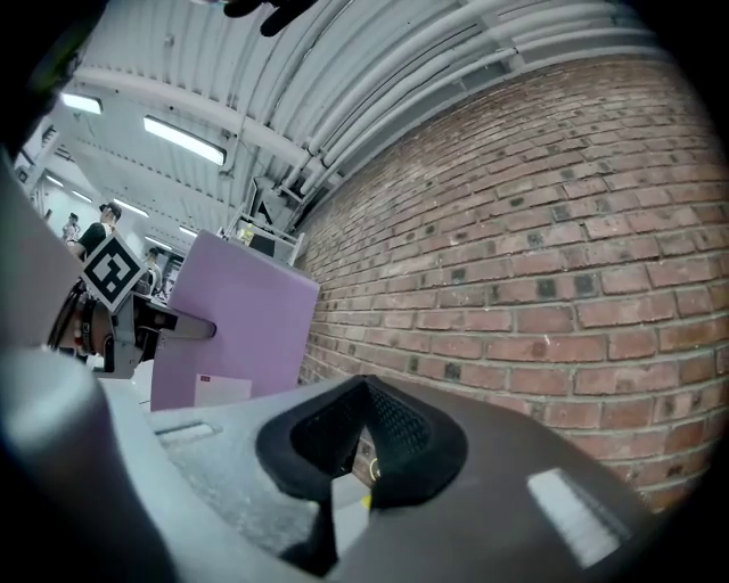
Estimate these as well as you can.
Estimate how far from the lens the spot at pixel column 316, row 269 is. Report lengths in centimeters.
116.2

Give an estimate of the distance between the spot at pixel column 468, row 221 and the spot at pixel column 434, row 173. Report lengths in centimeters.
32.9

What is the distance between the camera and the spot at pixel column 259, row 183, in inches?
67.9

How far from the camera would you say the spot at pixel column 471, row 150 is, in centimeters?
48.6

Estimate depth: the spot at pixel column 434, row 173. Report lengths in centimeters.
59.8

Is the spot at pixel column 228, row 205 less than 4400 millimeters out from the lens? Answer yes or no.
yes

